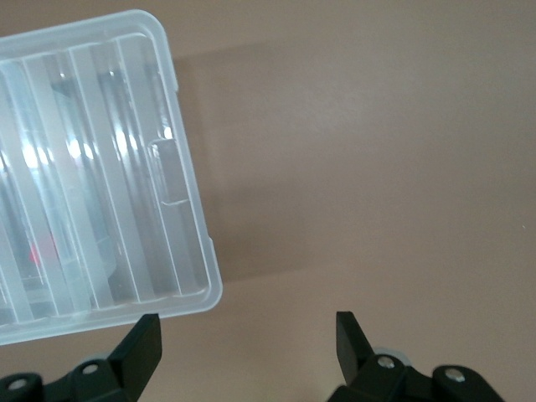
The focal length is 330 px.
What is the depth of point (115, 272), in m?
0.470
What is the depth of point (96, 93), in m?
0.421
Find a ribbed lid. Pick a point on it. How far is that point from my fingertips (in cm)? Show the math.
Where the fingertips would meet: pixel (248, 320), depth ≈ 16.4 cm
Ribbed lid: pixel (93, 167), depth ≈ 44.2 cm
Forward = object depth − fingertip depth = 44.2 − 16.4 = 27.8 cm
Right of the fingertips ≈ -23.2 cm
Down from the fingertips ≈ -10.7 cm
Total distance = √(forward² + right² + down²) = √(27.8² + (-23.2)² + (-10.7)²) = 37.8 cm
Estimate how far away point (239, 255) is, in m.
0.621
